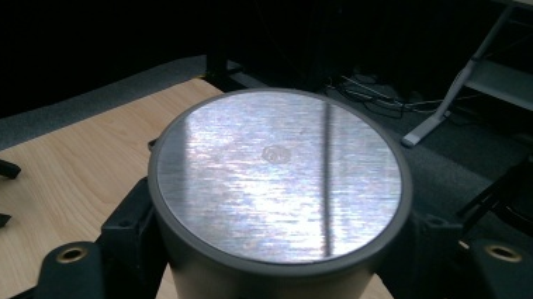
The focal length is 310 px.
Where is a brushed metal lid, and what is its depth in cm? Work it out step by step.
Position in the image: (274, 169)
Opposite edges: (152, 176), (404, 176)
Size in pixels = 404 - 152 = 252 px
True size ≈ 5.7 cm
Depth = focal length · true size / size in pixels = 310 · 5.7 / 252 = 7.0 cm
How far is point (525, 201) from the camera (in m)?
0.798
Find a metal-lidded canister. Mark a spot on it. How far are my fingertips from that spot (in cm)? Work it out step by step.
Where the fingertips would meet: at (258, 191), depth ≈ 11.2 cm
Metal-lidded canister: at (281, 188), depth ≈ 6.6 cm
Ahead = object depth - fingertip depth = 6.6 - 11.2 = -4.6 cm
Right of the fingertips ≈ 0.1 cm
Down from the fingertips ≈ -0.4 cm
Straight-line distance = √(ahead² + right² + down²) = √((-4.6)² + 0.1² + (-0.4)²) = 4.6 cm
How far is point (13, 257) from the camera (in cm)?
38.3
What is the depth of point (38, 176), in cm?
48.0
